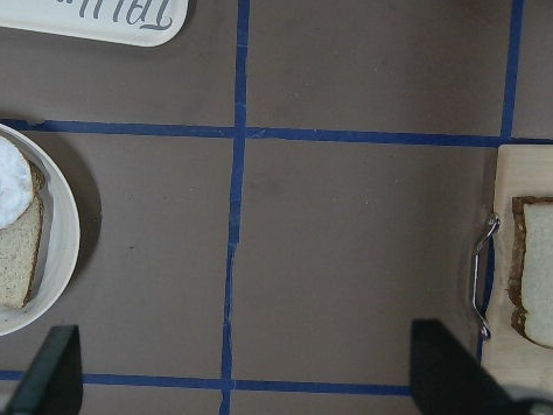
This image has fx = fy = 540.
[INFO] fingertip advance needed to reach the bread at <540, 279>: 29.8 cm
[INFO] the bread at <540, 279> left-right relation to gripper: Right
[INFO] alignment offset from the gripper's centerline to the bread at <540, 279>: 28.0 cm right, then 9.7 cm down
